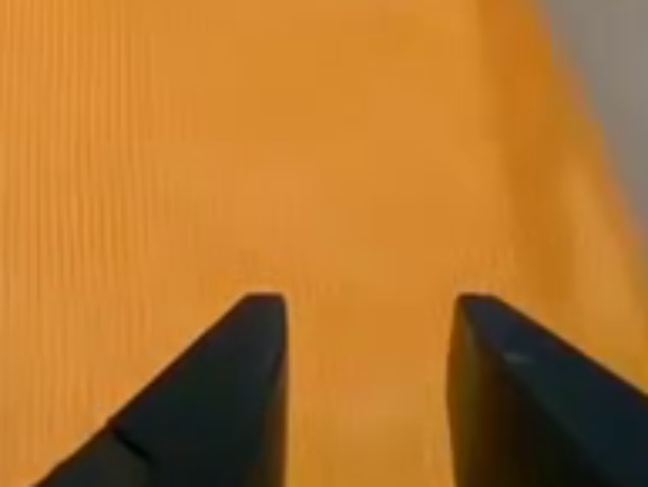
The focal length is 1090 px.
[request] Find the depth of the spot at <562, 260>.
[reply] 19.0 cm.
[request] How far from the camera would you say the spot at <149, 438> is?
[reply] 7.3 cm.
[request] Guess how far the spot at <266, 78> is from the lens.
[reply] 20.6 cm.
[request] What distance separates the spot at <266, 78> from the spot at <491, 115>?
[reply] 4.3 cm.
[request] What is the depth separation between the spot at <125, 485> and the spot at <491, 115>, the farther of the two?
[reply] 13.4 cm.
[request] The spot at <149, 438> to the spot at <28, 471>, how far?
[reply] 11.5 cm.
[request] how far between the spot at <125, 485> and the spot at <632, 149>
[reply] 15.2 cm.
